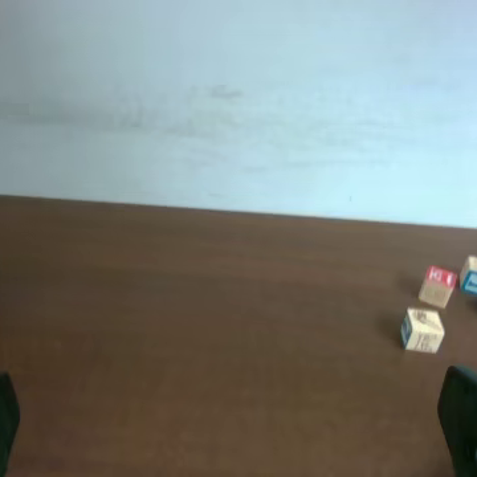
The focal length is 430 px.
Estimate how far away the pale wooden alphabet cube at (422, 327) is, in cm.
41.9
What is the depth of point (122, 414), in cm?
36.0
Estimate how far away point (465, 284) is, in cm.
50.7
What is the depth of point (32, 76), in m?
0.55
